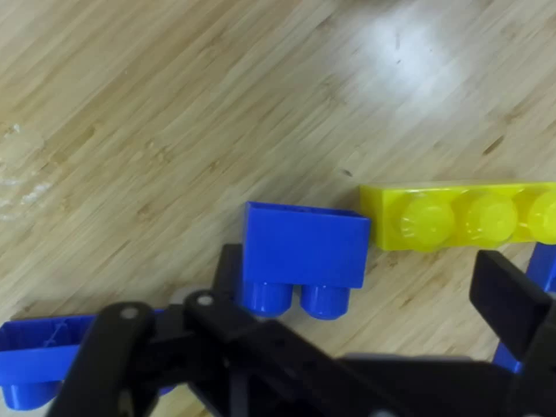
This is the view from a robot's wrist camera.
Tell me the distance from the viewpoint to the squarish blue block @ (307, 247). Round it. 22 centimeters
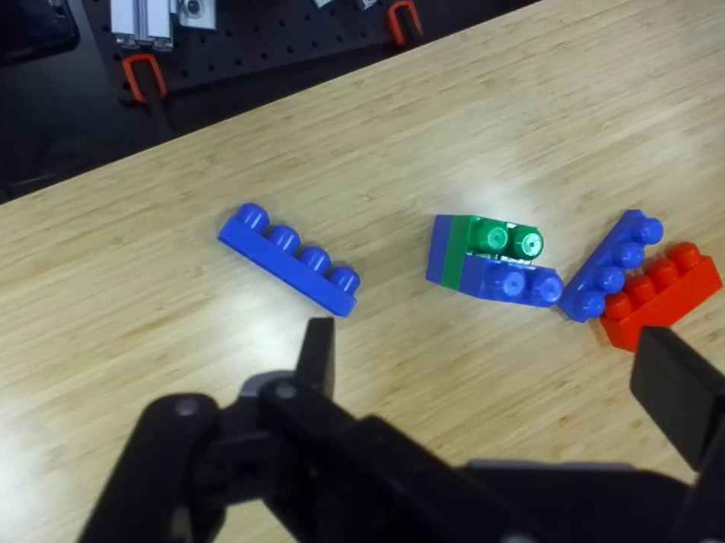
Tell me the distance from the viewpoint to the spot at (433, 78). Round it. 50 centimeters
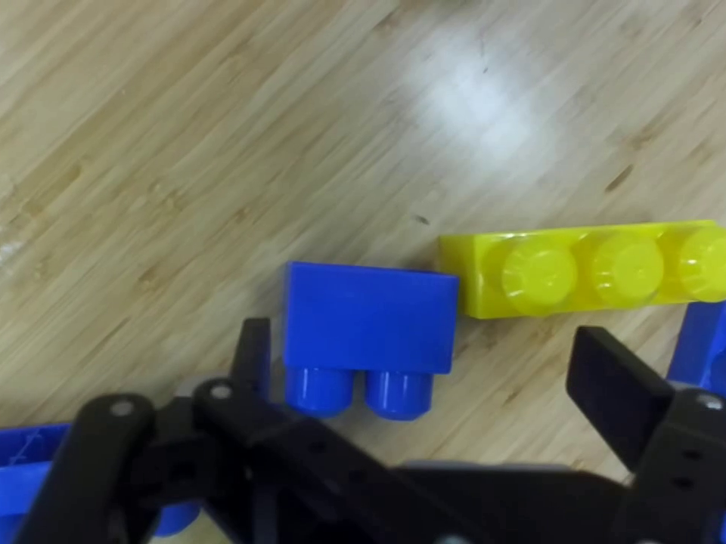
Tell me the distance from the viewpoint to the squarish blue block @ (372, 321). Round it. 20 centimeters
